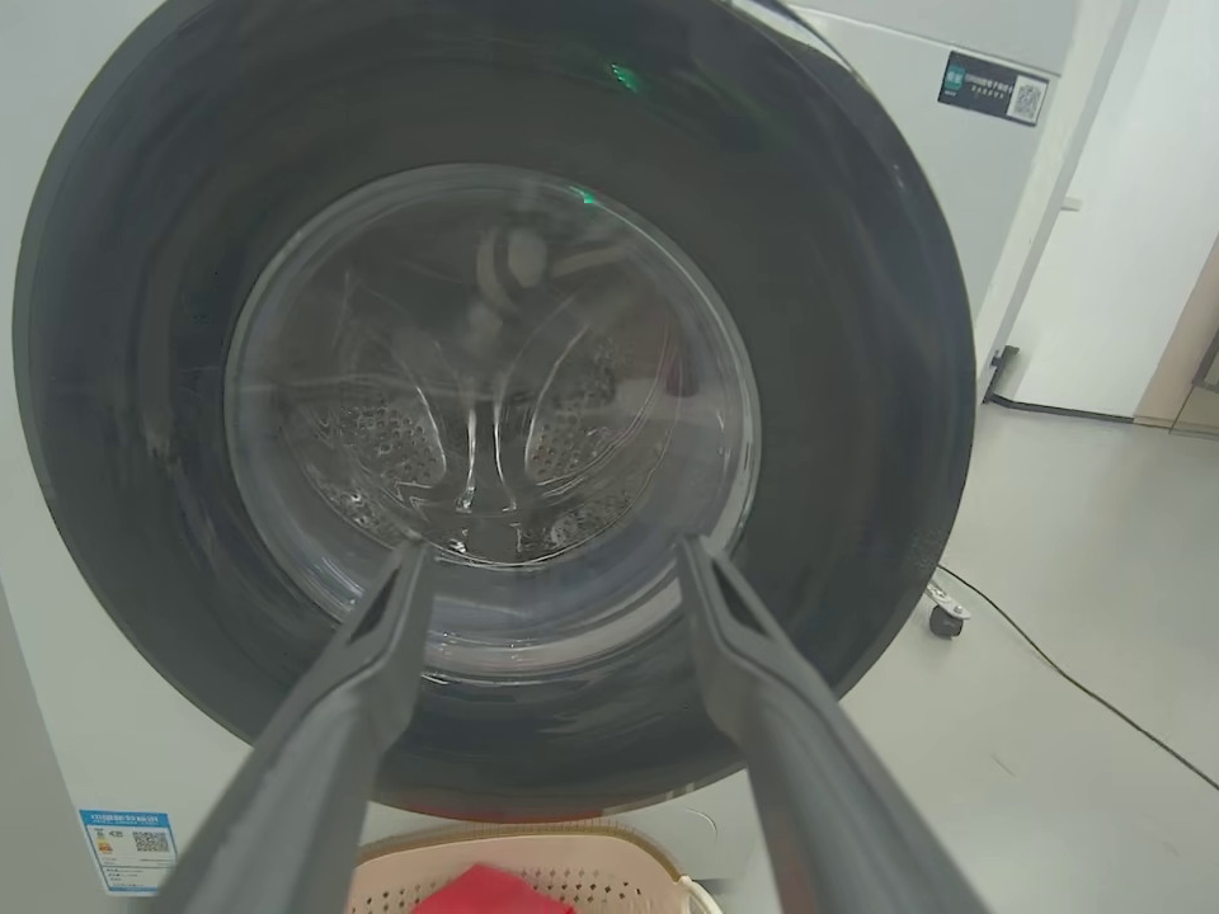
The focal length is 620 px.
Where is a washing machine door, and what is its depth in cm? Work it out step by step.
Pixel: (111, 380)
Endpoints: (22, 410), (974, 410)
Apparent span = 974 - 22 = 952 px
True span ~ 45.0 cm
Distance from the camera = focal length * true span / apparent span = 620 * 45.0 / 952 = 29.3 cm
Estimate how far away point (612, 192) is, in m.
0.295
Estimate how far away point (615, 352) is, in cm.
36.5
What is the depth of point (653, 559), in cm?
40.4
